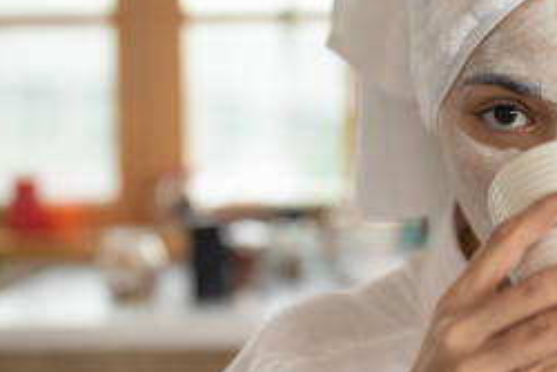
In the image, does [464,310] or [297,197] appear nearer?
[464,310]

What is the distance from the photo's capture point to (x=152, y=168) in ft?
8.28

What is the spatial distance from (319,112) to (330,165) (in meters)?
0.14

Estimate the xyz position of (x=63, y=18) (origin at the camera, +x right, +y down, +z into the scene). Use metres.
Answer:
(-0.53, -0.41, 2.51)

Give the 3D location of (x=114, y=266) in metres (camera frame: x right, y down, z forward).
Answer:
(-0.31, 0.15, 1.90)

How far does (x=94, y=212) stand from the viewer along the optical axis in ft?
8.37

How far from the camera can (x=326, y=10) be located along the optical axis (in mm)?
2435

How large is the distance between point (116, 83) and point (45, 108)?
8.0 inches

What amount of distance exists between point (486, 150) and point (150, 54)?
6.10 feet

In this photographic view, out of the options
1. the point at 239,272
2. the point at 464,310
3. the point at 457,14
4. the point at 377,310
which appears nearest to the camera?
the point at 464,310

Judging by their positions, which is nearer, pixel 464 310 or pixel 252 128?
pixel 464 310

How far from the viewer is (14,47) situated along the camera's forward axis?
8.39ft

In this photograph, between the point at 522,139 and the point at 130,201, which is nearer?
the point at 522,139

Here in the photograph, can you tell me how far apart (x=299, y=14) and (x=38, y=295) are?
0.91 metres

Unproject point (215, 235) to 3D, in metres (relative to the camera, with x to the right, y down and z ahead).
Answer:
(-0.12, 0.09, 1.90)

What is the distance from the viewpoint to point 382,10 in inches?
33.3

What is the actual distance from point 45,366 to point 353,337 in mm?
1013

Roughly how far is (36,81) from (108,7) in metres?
0.26

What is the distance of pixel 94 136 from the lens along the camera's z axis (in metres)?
2.57

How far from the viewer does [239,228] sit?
6.74ft

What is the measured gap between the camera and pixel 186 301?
1.90 metres

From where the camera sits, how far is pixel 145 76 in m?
2.50

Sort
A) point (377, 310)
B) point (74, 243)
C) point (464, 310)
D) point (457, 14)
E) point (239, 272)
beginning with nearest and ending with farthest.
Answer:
point (464, 310)
point (457, 14)
point (377, 310)
point (239, 272)
point (74, 243)
